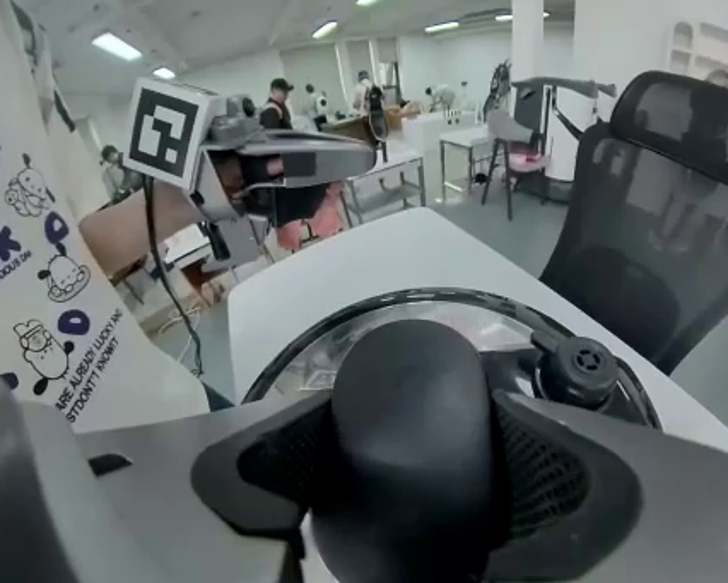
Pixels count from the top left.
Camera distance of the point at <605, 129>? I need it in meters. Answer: ~0.372 m.
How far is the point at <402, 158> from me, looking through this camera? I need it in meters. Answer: ~2.236 m.
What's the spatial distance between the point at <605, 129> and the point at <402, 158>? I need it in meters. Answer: ~2.076 m.
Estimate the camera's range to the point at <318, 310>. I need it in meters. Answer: ~0.554 m.
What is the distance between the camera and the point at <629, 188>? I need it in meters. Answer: ~0.362 m.
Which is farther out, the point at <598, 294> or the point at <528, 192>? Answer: The point at <528, 192>.
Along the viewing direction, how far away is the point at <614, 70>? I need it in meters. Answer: ~1.471 m.
